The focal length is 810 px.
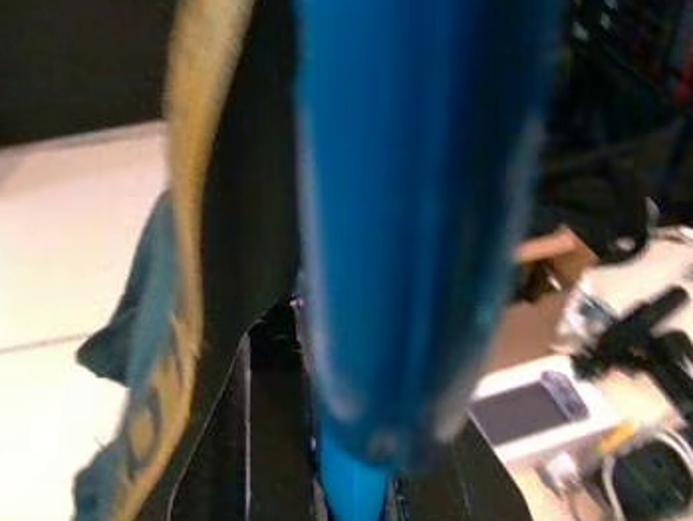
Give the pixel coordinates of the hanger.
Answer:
[429, 90]

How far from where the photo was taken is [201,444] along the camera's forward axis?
78mm

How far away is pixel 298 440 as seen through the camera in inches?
2.95

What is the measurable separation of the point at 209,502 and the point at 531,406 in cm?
101.7

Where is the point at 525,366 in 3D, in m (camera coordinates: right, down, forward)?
(0.228, 0.136, 1.082)

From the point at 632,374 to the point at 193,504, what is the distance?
45.09 inches

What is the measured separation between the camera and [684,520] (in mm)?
1005

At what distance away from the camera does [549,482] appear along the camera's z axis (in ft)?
3.350

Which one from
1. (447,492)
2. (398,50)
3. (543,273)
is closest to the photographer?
(398,50)

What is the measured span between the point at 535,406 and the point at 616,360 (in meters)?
0.150

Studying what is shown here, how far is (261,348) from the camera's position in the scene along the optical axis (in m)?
0.084

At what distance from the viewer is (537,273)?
39.97 inches

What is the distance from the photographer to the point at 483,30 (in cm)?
5.4

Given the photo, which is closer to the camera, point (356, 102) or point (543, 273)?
point (356, 102)

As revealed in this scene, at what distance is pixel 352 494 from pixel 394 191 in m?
0.029

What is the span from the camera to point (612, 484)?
3.227 ft

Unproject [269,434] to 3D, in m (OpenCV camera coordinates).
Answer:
(-0.007, 0.016, 0.075)
